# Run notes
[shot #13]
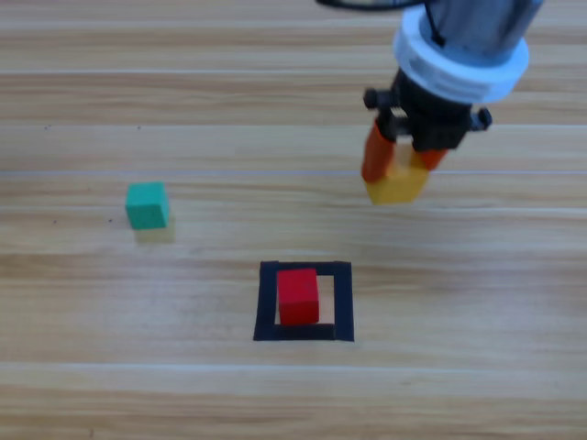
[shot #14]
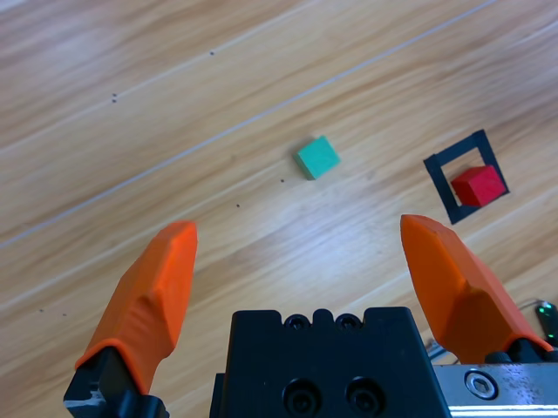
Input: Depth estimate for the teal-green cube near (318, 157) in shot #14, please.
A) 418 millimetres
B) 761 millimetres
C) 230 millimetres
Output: A)
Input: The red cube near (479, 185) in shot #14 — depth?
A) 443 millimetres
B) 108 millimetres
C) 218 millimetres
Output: A)
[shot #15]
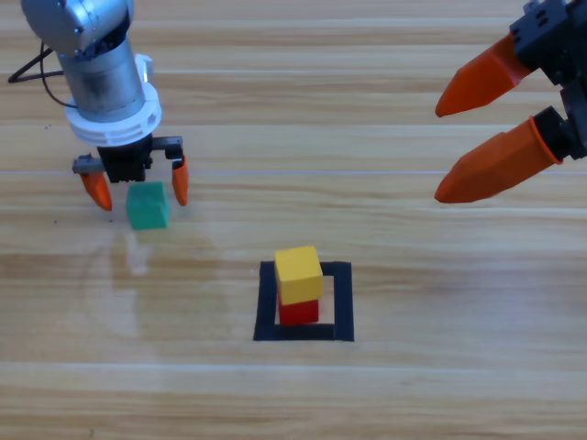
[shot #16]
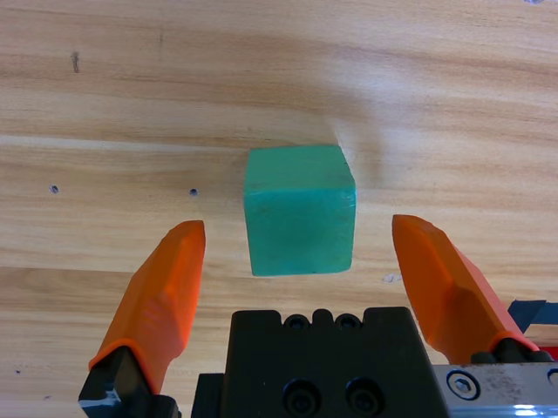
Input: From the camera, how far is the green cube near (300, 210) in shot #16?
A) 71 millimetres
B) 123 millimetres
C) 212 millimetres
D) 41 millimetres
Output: B)
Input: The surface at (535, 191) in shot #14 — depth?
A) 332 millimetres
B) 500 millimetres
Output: B)
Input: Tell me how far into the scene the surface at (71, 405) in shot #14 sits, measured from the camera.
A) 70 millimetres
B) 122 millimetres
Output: A)
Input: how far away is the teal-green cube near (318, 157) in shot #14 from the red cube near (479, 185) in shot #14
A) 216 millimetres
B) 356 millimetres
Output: A)
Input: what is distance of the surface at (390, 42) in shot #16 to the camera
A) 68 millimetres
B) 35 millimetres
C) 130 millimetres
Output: C)
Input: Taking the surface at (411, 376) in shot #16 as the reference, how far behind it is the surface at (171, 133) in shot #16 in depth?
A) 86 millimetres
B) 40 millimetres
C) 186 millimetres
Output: A)
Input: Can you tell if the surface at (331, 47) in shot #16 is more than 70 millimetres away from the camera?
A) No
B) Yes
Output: B)
